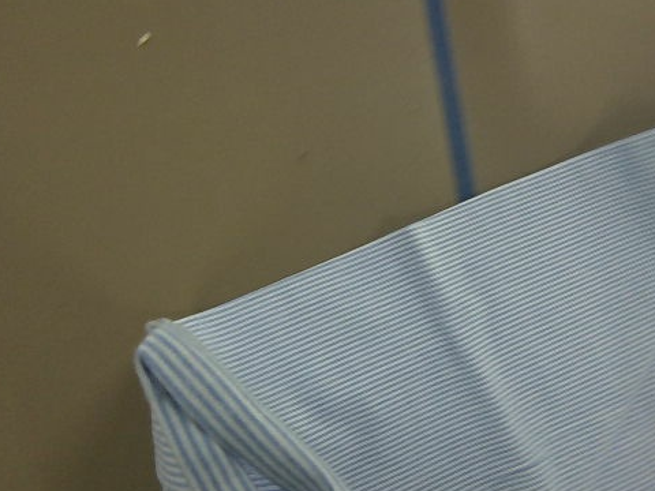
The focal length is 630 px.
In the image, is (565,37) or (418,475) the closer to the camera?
(418,475)

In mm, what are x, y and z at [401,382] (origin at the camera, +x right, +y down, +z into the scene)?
(35, 65, 300)

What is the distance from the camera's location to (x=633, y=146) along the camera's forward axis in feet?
1.11

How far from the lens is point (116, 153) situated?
11.91 inches

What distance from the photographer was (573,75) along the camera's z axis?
34.9 centimetres

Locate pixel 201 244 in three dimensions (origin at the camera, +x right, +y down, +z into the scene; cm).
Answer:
(-5.9, 0.0, 30.0)

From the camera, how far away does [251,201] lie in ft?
1.01

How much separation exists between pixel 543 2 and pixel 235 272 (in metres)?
0.23

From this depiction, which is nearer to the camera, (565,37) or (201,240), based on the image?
(201,240)

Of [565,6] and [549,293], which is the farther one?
[565,6]

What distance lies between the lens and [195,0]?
0.32 meters

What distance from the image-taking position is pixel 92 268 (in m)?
0.29

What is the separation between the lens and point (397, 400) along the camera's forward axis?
29.9 centimetres

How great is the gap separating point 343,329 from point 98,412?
0.12 m

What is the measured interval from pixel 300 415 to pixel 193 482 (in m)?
0.08

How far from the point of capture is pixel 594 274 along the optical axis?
0.33m

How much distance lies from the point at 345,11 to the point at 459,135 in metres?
0.09

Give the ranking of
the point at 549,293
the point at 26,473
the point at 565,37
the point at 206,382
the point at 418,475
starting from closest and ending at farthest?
1. the point at 206,382
2. the point at 26,473
3. the point at 418,475
4. the point at 549,293
5. the point at 565,37

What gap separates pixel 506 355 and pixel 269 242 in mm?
129

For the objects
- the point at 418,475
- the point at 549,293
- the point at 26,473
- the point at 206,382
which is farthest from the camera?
the point at 549,293

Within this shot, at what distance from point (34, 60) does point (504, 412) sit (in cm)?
28.1

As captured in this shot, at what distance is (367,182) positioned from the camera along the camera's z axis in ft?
1.05

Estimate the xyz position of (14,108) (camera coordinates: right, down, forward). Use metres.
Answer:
(-0.147, -0.064, 0.299)
